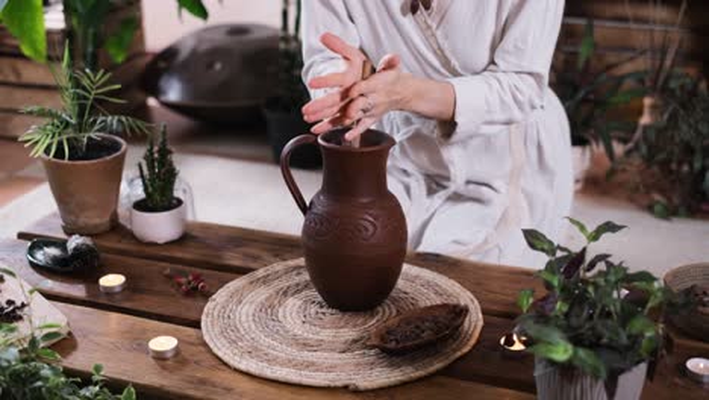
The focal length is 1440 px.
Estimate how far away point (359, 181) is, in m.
1.936
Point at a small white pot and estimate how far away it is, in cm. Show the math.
Position in the image: (159, 225)
Endpoints: (131, 228), (185, 221)
Apparent size = √((185 − 131)² + (228 − 221)²) = 54 px
Actual size ≈ 8.5 cm
Distance from the camera = focal length × actual size / apparent size = 1440 × 8.5 / 54 = 226.7 cm
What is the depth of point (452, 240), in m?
2.334
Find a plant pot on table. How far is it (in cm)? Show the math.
Position in the image: (88, 184)
Endpoints: (78, 234), (100, 134)
Apparent size = √((100 − 78)² + (234 − 134)²) = 102 px
Actual size ≈ 16.1 cm
Distance from the camera = focal length × actual size / apparent size = 1440 × 16.1 / 102 = 227.3 cm
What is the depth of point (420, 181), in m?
2.431
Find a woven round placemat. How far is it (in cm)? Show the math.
Position in the image: (326, 335)
Endpoints: (202, 326), (477, 332)
Apparent size = √((477 − 202)² + (332 − 326)²) = 275 px
Actual size ≈ 37.3 cm
Distance from the camera = focal length × actual size / apparent size = 1440 × 37.3 / 275 = 195.3 cm
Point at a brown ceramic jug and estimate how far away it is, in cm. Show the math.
Position in the image: (350, 221)
Endpoints: (341, 129), (361, 309)
Apparent size = √((361 − 341)² + (309 − 129)²) = 181 px
Actual size ≈ 24.5 cm
Distance from the camera = focal length × actual size / apparent size = 1440 × 24.5 / 181 = 194.9 cm
